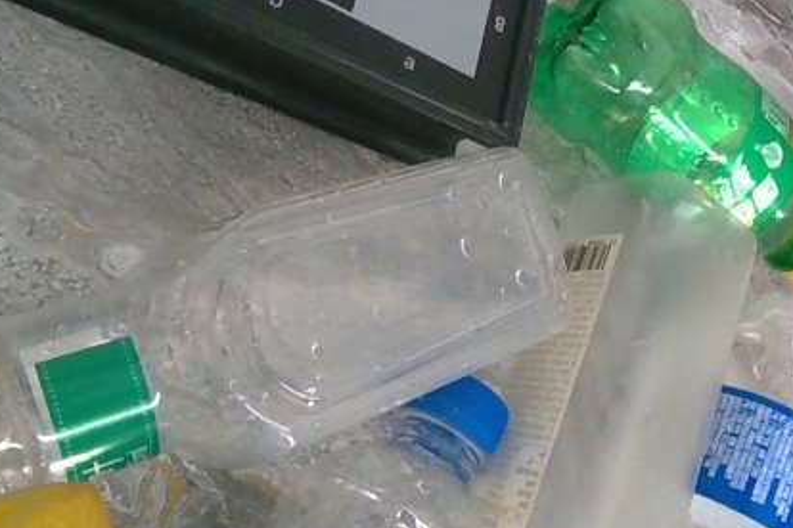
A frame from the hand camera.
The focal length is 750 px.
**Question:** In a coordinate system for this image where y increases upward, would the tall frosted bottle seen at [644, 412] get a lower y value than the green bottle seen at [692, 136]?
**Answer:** yes

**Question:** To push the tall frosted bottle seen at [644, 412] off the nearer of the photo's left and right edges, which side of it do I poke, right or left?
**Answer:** left

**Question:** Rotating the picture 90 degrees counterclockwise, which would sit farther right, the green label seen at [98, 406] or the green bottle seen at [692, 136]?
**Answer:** the green label

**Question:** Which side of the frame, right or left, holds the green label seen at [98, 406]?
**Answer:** left

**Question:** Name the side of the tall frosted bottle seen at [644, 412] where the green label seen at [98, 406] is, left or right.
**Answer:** left

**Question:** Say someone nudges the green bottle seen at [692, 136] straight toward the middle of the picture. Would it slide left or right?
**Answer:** left

